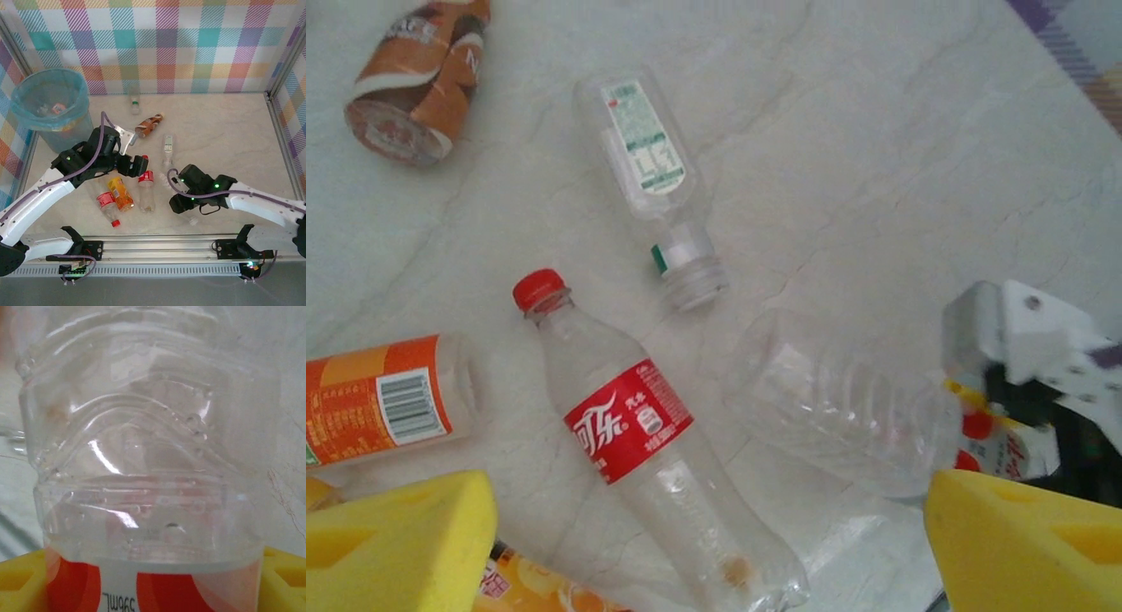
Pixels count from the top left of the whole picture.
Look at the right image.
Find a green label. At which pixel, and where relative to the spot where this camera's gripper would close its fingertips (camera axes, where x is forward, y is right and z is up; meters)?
(646,164), offset (0.223, -0.039, 0.125)

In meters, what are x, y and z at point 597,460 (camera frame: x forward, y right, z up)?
(0.272, -0.060, -0.084)

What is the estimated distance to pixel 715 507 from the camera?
0.907 ft

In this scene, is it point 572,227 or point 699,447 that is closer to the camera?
point 699,447

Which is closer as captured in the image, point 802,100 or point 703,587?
point 703,587

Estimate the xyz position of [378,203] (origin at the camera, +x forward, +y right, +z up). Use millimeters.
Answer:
(328, -218, 69)

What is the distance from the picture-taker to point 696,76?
42.2 cm

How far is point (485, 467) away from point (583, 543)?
7.4cm

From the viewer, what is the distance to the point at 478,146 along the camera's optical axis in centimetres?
35.7

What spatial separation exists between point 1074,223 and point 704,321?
15.21 inches

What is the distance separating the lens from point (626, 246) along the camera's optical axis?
1.183ft

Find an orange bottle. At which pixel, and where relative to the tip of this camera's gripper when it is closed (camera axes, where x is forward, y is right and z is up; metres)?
(382, 409), offset (0.148, -0.158, -0.014)

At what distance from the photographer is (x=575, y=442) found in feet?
1.025

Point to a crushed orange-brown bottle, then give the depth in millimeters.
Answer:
(414, 76), 297 millimeters

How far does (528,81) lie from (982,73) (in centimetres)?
44.8

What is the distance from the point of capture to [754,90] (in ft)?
1.419

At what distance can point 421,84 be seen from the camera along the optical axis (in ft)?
0.977

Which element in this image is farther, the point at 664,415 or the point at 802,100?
the point at 802,100

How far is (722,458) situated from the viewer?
13.03 inches

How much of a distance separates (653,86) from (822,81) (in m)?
0.198

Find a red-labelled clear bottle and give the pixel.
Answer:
(631, 432)
